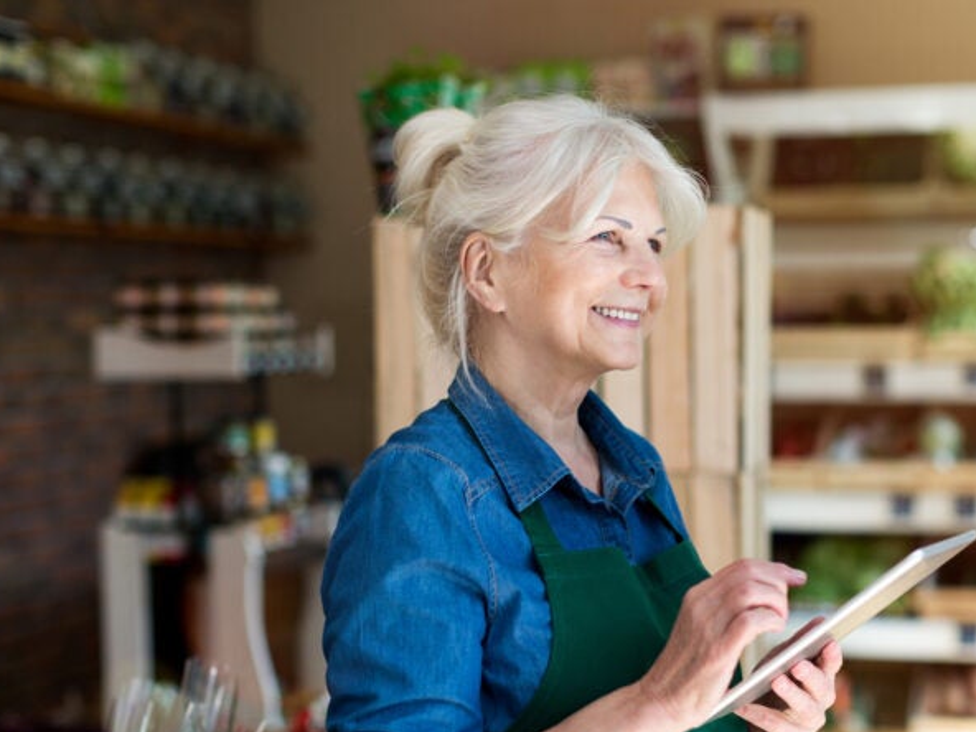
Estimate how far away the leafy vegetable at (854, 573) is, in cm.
494.5
